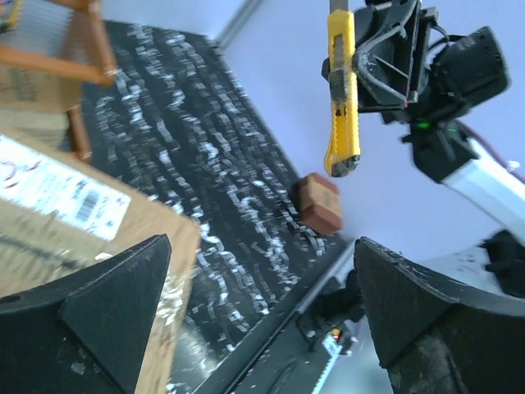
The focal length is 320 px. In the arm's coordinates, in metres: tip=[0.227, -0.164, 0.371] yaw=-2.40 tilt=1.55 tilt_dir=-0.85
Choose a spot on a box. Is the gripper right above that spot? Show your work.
Box: pixel (66, 211)
Spot straight below the gripper: (62, 365)
Offset right in the picture: about -0.071 m
Offset up in the picture: about 0.080 m
Picture right, in the arm's axes = (cos(yaw), sin(yaw)) = (cos(-2.40), sin(-2.40)) = (-0.737, -0.675)
Picture up, in the arm's axes = (-sin(yaw), cos(yaw)) = (0.675, -0.737)
Move = offset right * picture right + offset up * picture up = -0.071 * (-0.737, -0.675) + 0.080 * (0.675, -0.737) = (0.106, -0.011) m
Target = tip + move = (0.227, -0.164) + (0.106, -0.011) = (0.333, -0.175) m
Length of the move = sqrt(0.106^2 + (-0.011)^2) = 0.107 m
Lined up (within 0.02 m)? 0.107 >= 0.02, so no
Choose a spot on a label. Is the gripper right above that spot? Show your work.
Label: pixel (38, 184)
Spot straight below the gripper: (62, 365)
Offset right in the picture: about -0.099 m
Offset up in the picture: about 0.095 m
Picture right, in the arm's axes = (cos(yaw), sin(yaw)) = (cos(-2.40), sin(-2.40)) = (-0.737, -0.675)
Picture up, in the arm's axes = (-sin(yaw), cos(yaw)) = (0.675, -0.737)
Move = offset right * picture right + offset up * picture up = -0.099 * (-0.737, -0.675) + 0.095 * (0.675, -0.737) = (0.137, -0.003) m
Target = tip + move = (0.227, -0.164) + (0.137, -0.003) = (0.364, -0.167) m
Length of the move = sqrt(0.137^2 + (-0.003)^2) = 0.137 m
Lined up (within 0.02 m)? 0.137 >= 0.02, so no
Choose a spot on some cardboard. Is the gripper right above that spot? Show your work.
Cardboard: pixel (26, 89)
Spot straight below the gripper: (62, 365)
Offset right in the picture: about -0.173 m
Offset up in the picture: about 0.294 m
Picture right, in the arm's axes = (cos(yaw), sin(yaw)) = (cos(-2.40), sin(-2.40)) = (-0.737, -0.675)
Picture up, in the arm's axes = (-sin(yaw), cos(yaw)) = (0.675, -0.737)
Move = offset right * picture right + offset up * picture up = -0.173 * (-0.737, -0.675) + 0.294 * (0.675, -0.737) = (0.326, -0.100) m
Target = tip + move = (0.227, -0.164) + (0.326, -0.100) = (0.553, -0.264) m
Length of the move = sqrt(0.326^2 + (-0.100)^2) = 0.341 m
Lined up (within 0.02 m)? 0.341 >= 0.02, so no
